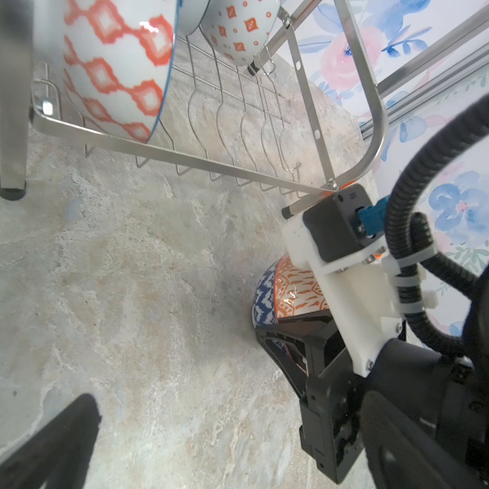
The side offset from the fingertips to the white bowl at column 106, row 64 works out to 2.2 in to the left.
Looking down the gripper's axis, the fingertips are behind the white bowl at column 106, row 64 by 3.4 in.
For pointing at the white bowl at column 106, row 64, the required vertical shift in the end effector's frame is up.
